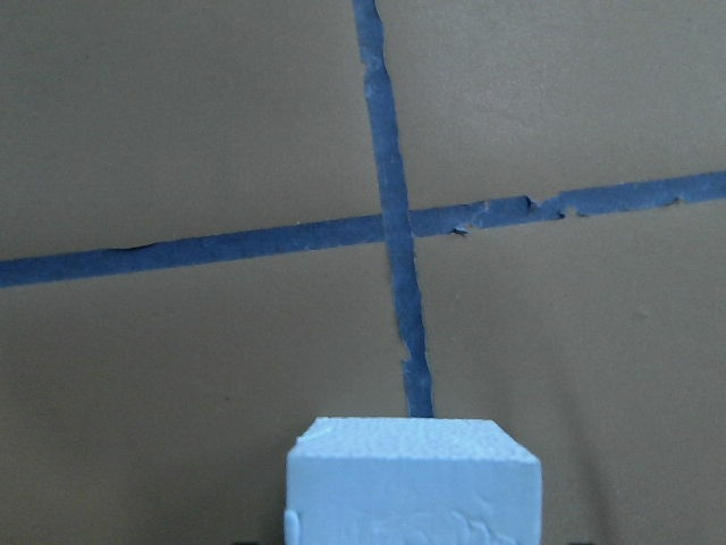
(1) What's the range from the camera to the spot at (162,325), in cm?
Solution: Approx. 18.5 cm
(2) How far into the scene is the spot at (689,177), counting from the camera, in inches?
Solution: Approx. 7.2 in
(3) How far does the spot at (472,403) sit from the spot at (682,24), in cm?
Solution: Approx. 15.6 cm
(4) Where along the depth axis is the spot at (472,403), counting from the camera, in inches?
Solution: Approx. 7.1 in
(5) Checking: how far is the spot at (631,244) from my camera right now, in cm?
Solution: Approx. 18.2 cm
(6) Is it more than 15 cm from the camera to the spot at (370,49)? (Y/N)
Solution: Y
